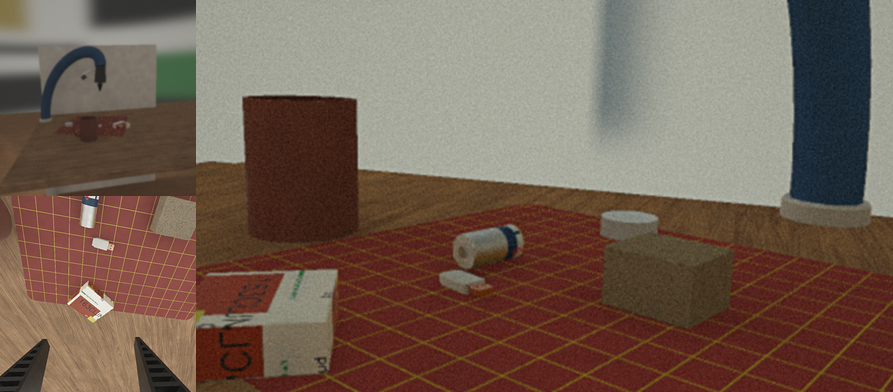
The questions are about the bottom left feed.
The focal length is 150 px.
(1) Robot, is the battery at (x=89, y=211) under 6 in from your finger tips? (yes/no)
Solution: no
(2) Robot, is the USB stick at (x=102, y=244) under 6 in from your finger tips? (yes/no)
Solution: no
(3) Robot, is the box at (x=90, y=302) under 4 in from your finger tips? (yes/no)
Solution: no
